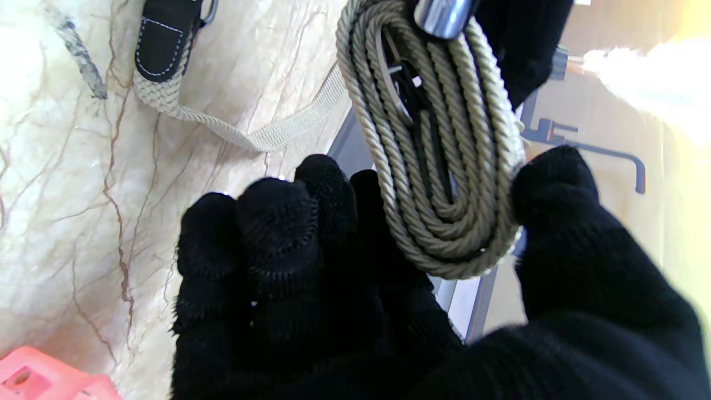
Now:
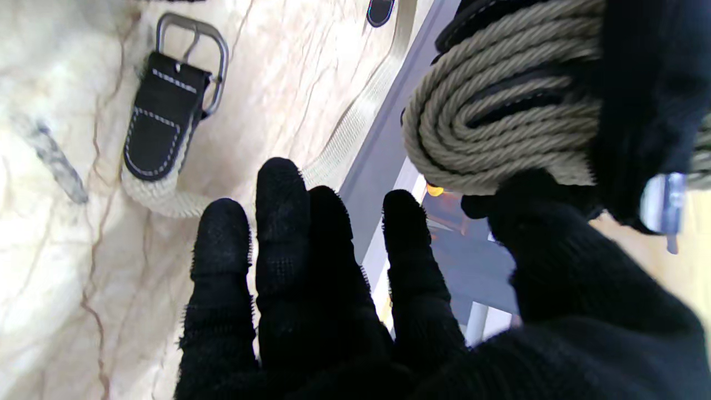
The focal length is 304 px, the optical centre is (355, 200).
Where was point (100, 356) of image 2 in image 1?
[120, 244]
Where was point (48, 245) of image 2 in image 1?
[75, 129]
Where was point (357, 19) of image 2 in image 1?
out of view
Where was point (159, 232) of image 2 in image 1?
[166, 143]
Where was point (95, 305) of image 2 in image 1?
[115, 195]
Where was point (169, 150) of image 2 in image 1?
[174, 53]
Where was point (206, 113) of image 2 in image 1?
[204, 22]
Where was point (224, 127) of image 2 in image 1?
[220, 53]
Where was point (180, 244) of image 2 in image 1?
[184, 158]
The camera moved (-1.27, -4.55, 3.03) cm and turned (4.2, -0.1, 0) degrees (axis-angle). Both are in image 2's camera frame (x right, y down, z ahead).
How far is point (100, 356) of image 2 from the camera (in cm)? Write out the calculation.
Same point in image 1: (120, 244)
Lens distortion: small
Corrected for the turn = (120, 244) rotated by (-4.2, 0.1, 0) degrees = (118, 267)
Parallax in y = 267 - 356 = -89 px
Pixels from centre = 267 - 200 = 67 px
Depth = (focal length * move down - pixels from centre * move ahead) / parallax = (304 * (-4.55) - 67 * 3.03) / (-89) = (-1383.2 - 203.01) / (-89) = -1586.21 / (-89) = 17.8 cm
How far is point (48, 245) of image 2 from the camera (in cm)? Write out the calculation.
Same point in image 1: (75, 129)
Lens distortion: small
Corrected for the turn = (75, 129) rotated by (-4.2, 0.1, 0) degrees = (80, 152)
Parallax in y = 152 - 245 = -93 px
Pixels from centre = 152 - 200 = -48 px
Depth = (focal length * move down - pixels from centre * move ahead) / parallax = (304 * (-4.55) - (-48) * 3.03) / (-93) = (-1383.2 - (-145.44)) / (-93) = -1237.76 / (-93) = 13.3 cm
